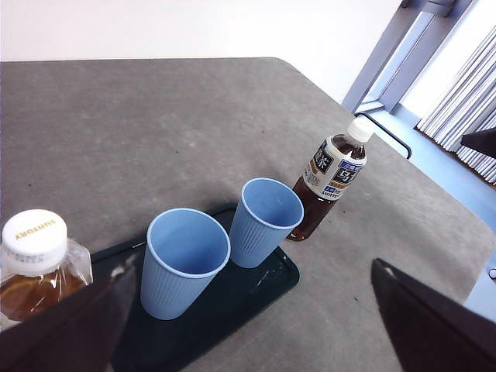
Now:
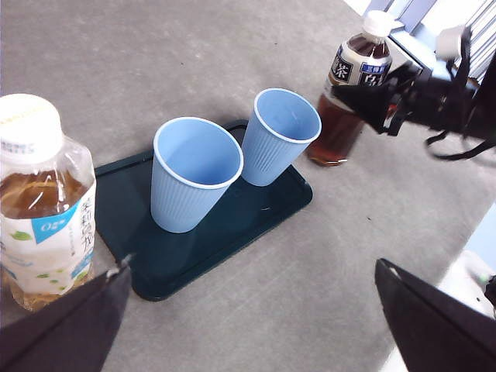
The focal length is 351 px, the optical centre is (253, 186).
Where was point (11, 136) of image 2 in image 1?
[24, 249]
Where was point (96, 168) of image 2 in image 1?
[90, 255]
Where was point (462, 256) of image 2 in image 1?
hidden
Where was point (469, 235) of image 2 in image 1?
hidden
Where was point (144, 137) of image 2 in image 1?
[138, 222]
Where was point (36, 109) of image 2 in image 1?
[47, 223]
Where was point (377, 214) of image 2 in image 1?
[363, 294]
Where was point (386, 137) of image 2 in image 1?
[366, 213]
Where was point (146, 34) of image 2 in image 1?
[145, 126]
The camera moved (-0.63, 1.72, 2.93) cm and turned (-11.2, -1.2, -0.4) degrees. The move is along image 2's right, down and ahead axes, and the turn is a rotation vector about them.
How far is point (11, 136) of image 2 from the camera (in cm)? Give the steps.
Same point in image 1: (24, 249)
Lens distortion: small
Corrected for the turn = (24, 249) rotated by (11.2, 1.2, 0.4) degrees = (37, 178)
Disparity in y = 178 - 136 = 42 px
Pixels from centre = 178 - 186 = -8 px
Depth = (focal length * move down - pixels from centre * move ahead) / disparity = (351 * 1.72 - (-8) * 2.93) / 42 = (603.72 - (-23.44)) / 42 = 627.16 / 42 = 14.9 cm
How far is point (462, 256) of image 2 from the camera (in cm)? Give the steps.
Same point in image 1: hidden, so can't triangulate
Depth by eye ≈ 54.2 cm
